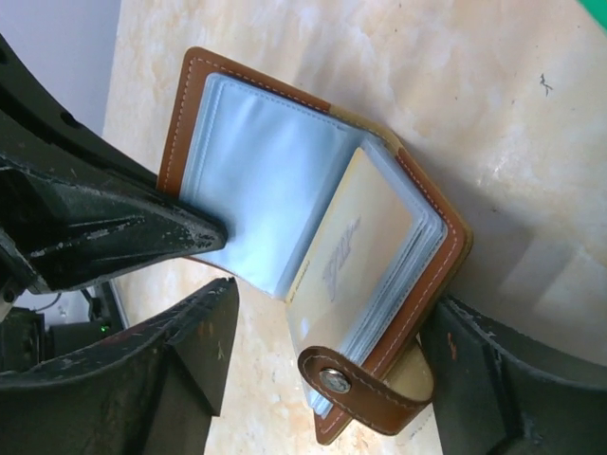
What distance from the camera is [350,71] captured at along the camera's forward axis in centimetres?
18.6

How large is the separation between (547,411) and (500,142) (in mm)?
93

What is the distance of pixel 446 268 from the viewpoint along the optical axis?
11.4cm

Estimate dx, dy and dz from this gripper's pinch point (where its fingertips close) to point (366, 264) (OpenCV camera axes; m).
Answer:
(0.014, -0.009, -0.008)

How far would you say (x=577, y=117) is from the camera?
109mm

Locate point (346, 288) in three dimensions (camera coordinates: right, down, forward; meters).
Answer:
(0.016, 0.023, 0.150)

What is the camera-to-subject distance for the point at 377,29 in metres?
0.173

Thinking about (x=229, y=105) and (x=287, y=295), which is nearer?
(x=229, y=105)

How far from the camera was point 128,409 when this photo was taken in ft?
0.240

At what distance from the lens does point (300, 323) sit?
181 mm

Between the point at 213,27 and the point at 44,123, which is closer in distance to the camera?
the point at 44,123

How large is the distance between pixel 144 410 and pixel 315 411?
3.62 inches

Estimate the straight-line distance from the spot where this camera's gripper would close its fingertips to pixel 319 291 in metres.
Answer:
0.022

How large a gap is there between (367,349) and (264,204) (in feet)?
0.270

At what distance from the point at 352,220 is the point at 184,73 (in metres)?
0.087

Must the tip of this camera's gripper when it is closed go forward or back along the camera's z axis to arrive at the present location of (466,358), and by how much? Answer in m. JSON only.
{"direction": "back", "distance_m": 0.056}

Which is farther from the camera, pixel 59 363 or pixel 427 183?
pixel 427 183

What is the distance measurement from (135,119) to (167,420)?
45.1 centimetres

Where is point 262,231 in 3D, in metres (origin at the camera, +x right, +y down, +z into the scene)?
(-0.019, 0.002, 0.193)

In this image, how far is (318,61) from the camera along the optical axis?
206 mm

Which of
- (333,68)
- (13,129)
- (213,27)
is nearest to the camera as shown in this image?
(13,129)

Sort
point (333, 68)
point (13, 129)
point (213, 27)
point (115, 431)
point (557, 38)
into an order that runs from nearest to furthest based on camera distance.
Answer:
point (115, 431) < point (557, 38) < point (13, 129) < point (333, 68) < point (213, 27)

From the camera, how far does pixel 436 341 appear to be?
0.388 ft

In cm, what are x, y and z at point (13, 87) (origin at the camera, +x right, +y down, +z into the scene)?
(-11.2, -5.4, 16.7)

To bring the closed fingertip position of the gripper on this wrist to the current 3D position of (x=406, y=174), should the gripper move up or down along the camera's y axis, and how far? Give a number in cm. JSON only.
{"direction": "up", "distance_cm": 3.9}

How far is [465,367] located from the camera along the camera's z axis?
0.094 metres

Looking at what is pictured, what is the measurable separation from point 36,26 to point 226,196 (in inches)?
21.38
